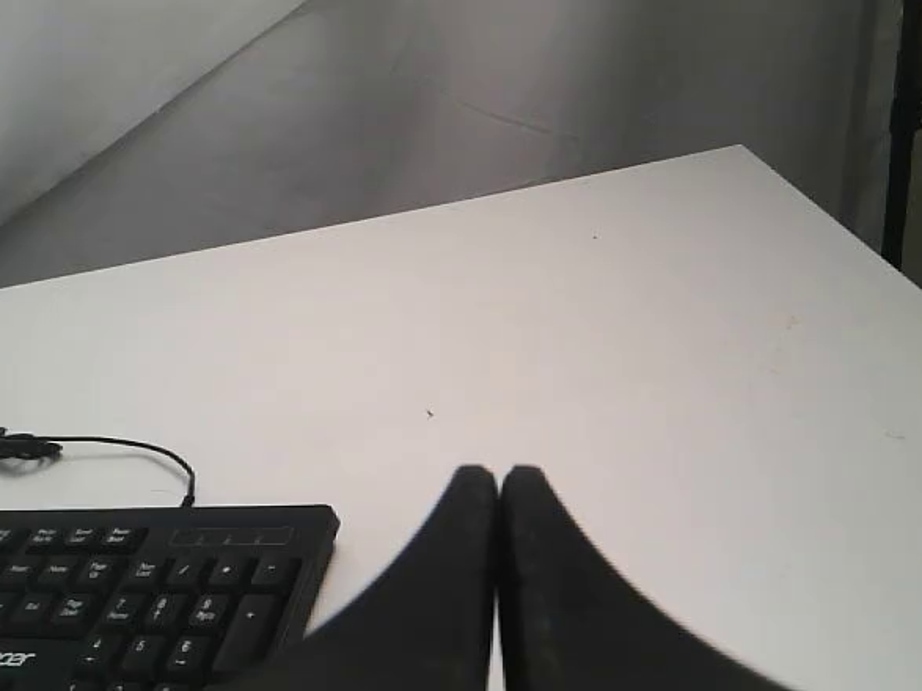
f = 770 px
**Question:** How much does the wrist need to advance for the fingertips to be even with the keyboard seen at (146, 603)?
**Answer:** About 0.171 meters, forward only.

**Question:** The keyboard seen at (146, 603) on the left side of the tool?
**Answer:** yes

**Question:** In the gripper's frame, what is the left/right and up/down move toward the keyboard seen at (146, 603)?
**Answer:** You'd move 0.144 meters left and 0.143 meters down.

